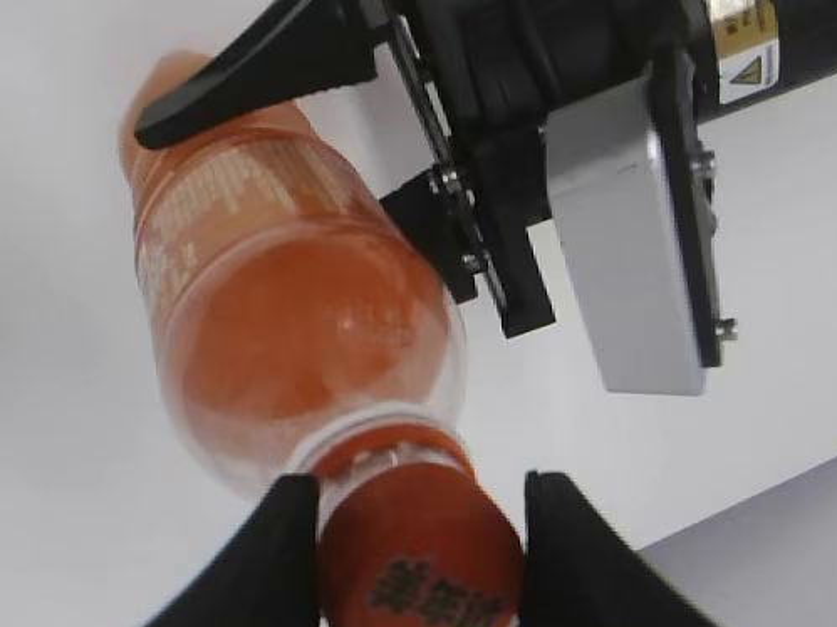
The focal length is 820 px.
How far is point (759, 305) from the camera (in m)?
0.461
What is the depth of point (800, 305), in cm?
47.2
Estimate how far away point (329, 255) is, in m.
0.158
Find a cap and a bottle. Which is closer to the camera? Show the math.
Cap: at (423, 579), depth: about 10.8 cm
Bottle: at (296, 319), depth: about 15.3 cm
Depths: 10.8 < 15.3
Answer: cap
